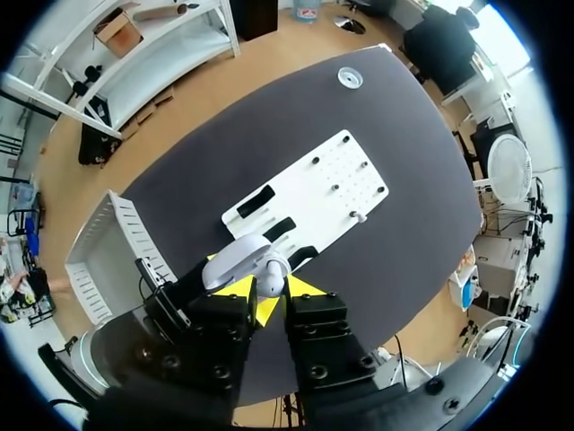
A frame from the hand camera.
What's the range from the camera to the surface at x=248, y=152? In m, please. 0.337 meters
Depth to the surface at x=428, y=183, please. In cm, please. 34.5 centimeters
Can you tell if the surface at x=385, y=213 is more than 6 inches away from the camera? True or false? True
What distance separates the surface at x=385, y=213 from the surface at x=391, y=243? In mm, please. 67 millimeters
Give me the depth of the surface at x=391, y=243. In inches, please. 13.4 inches
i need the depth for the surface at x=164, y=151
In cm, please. 109.4 centimeters
